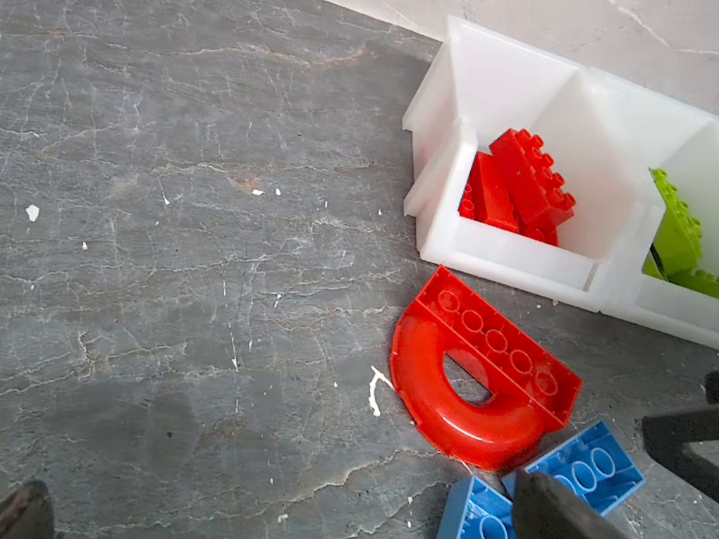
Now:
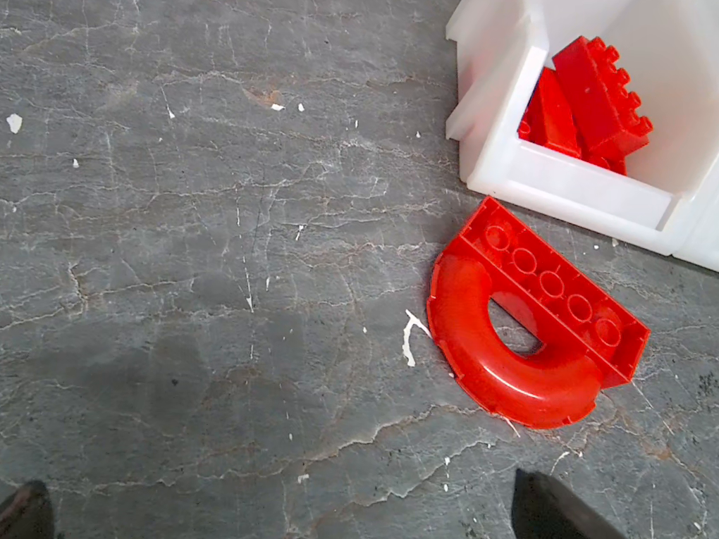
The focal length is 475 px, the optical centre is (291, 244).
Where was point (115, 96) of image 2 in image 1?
[119, 187]
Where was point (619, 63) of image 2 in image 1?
[544, 149]
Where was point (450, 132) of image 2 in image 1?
[407, 210]
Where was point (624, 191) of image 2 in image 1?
[554, 259]
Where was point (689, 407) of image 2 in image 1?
[625, 447]
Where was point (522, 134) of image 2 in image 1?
[464, 212]
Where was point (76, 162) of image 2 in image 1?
[85, 245]
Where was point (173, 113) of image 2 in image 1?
[168, 200]
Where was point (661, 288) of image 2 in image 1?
[598, 341]
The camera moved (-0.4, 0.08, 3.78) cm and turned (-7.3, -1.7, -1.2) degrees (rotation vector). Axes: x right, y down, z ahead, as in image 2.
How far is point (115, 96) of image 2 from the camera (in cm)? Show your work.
In image 1: (119, 187)
Lens distortion: small, but non-square pixels can throw off triangulation
Depth ≈ 24.1 cm
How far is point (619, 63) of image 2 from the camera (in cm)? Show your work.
In image 1: (544, 149)
Lens distortion: small, but non-square pixels can throw off triangulation
Depth ≈ 31.5 cm
